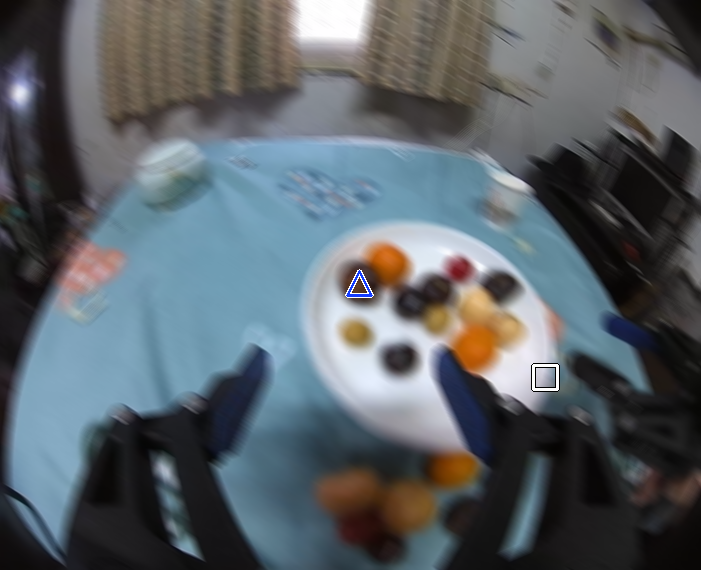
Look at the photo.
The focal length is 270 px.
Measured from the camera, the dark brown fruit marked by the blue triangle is 25 centimetres away.
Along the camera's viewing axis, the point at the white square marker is 19 centimetres out.
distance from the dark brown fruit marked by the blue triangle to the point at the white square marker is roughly 20 centimetres
